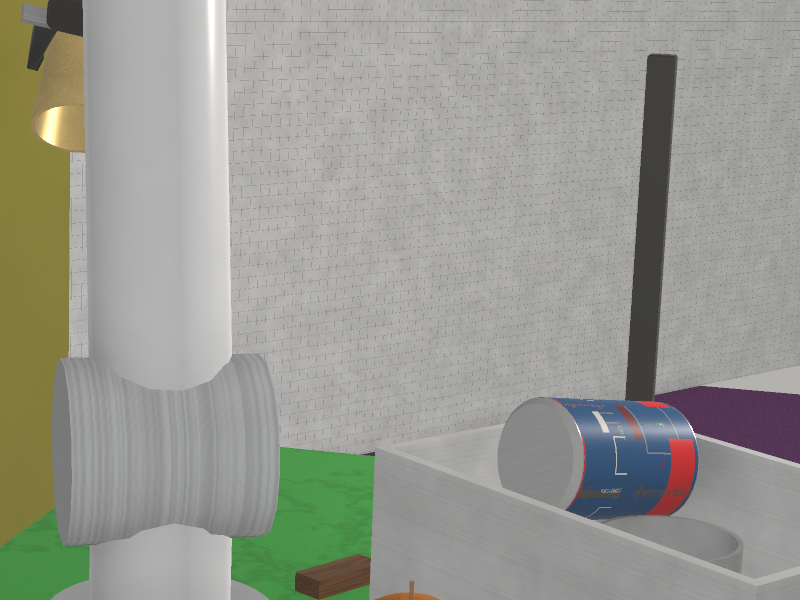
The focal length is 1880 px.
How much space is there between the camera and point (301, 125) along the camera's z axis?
14.920ft

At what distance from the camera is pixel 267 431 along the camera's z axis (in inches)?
41.46

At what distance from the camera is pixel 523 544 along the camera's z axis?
1.06m

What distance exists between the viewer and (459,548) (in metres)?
1.10

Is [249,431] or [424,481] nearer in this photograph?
[249,431]

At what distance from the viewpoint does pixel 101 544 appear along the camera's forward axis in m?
1.07

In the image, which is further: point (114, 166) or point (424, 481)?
point (424, 481)

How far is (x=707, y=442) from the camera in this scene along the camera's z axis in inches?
47.41

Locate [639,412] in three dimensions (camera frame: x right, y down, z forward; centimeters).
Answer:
(14.7, 6.9, 115.8)

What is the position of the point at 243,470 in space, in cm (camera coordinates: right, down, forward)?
(-8.7, 9.5, 104.9)

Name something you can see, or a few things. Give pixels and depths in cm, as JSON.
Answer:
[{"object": "block", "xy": [334, 577], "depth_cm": 124.0}]

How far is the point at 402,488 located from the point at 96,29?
0.33m

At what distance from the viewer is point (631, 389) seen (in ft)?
13.87

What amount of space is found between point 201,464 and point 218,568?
7.5 centimetres

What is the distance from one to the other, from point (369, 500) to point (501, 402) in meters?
3.75

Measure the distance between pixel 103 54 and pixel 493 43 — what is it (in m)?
3.94

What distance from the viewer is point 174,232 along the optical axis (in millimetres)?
1052

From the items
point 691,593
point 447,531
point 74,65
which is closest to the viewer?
point 691,593
